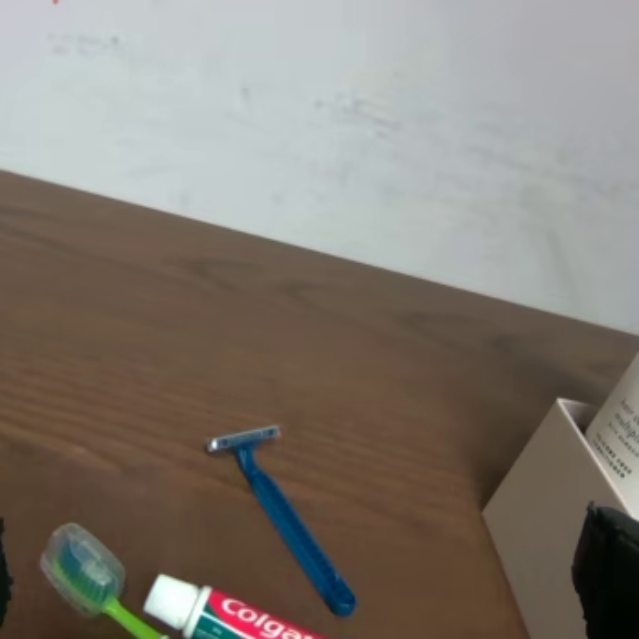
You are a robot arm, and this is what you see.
1. From the camera's view, the space between the toothpaste tube located at (x=221, y=623) and the toothbrush located at (x=81, y=568) lies on which side of the toothpaste tube located at (x=221, y=623), left or right?
left
2. Suppose the toothbrush located at (x=81, y=568) stays put and the toothpaste tube located at (x=221, y=623) is blown toward it. Would the toothpaste tube located at (x=221, y=623) drift to the right in the photo?
no
